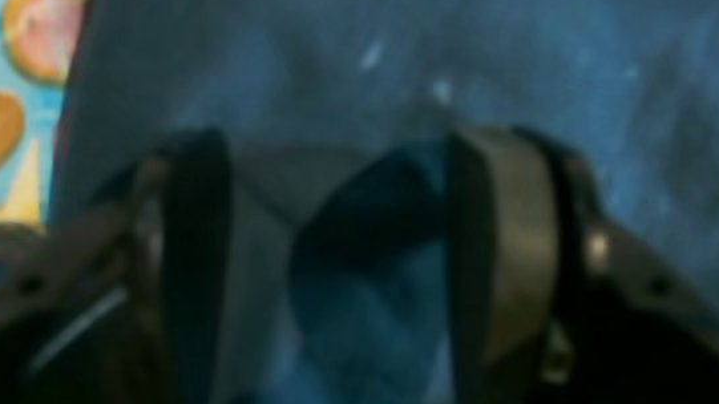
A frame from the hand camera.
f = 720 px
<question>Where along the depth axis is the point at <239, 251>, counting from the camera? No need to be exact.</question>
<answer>Close to 13 cm.</answer>
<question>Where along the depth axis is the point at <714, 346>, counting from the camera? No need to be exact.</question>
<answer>Close to 7 cm.</answer>
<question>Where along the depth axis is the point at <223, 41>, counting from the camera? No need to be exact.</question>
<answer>Close to 12 cm.</answer>
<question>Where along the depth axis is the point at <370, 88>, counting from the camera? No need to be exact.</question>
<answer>Close to 13 cm.</answer>
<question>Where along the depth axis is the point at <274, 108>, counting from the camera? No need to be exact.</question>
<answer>Close to 13 cm.</answer>
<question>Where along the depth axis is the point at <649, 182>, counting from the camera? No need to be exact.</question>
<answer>Close to 16 cm.</answer>
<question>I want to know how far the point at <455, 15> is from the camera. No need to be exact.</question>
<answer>It's 14 cm away.</answer>
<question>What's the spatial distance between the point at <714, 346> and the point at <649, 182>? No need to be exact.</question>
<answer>~10 cm</answer>
